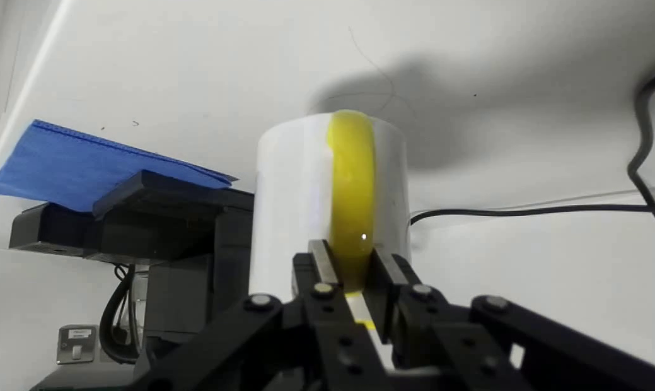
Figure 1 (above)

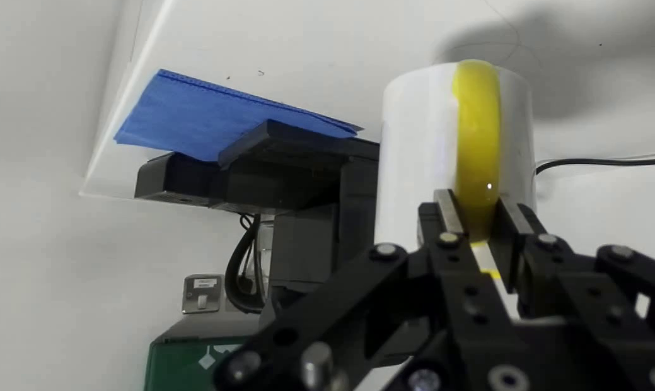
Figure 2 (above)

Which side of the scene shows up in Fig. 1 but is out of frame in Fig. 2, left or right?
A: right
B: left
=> A
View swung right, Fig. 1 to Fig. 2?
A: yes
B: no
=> B
